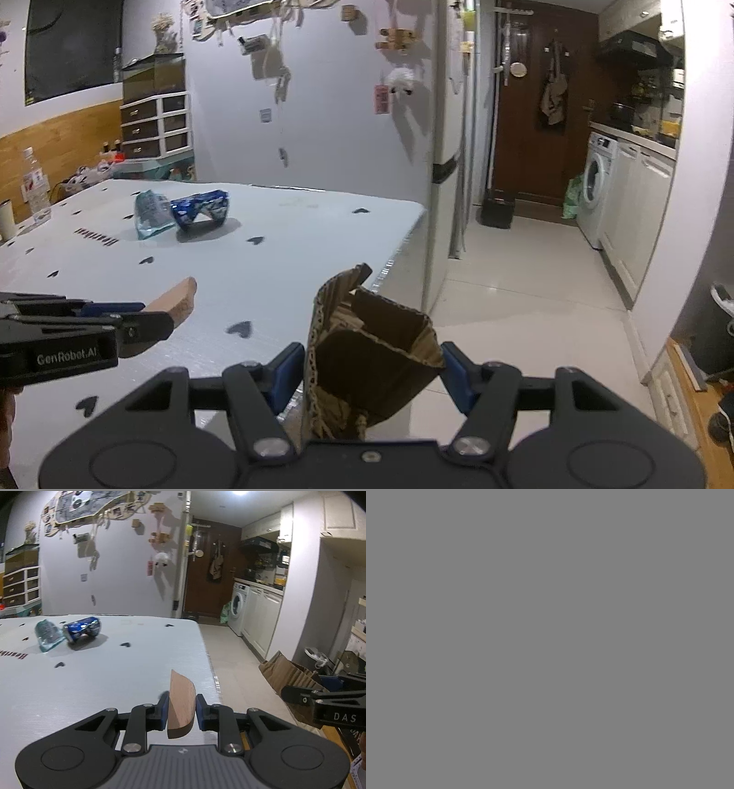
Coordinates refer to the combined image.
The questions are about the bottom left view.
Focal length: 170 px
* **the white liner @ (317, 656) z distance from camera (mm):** 1092
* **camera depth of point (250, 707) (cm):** 130.6
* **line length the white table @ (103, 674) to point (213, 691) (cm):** 21.2
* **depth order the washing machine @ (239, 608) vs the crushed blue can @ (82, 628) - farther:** washing machine
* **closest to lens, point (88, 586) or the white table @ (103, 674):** white table @ (103, 674)
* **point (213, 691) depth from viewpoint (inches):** 11.8
